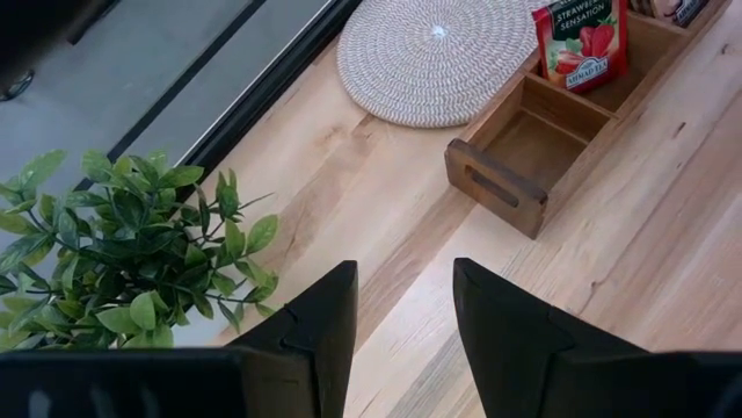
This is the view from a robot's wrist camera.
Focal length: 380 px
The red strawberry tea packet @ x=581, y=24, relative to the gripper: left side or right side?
right

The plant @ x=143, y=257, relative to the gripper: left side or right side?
left

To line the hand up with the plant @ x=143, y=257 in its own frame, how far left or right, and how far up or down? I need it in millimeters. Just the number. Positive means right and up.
(-147, -45)

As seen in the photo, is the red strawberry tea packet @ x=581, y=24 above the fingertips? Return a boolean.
True

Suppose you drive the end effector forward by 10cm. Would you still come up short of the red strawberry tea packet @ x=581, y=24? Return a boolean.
True

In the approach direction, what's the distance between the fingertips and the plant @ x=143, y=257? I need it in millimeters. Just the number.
102

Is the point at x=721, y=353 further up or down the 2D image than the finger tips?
Down

